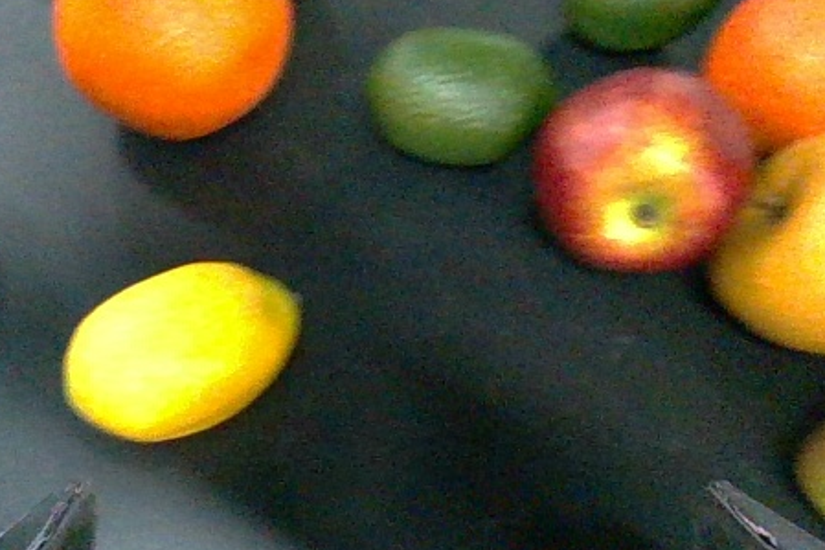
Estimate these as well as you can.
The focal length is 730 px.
- the lemon at (184, 348) L/R of the jaws: left
- the lemon at (184, 348) offset from the fingertips along pointing direction: 12.7 cm
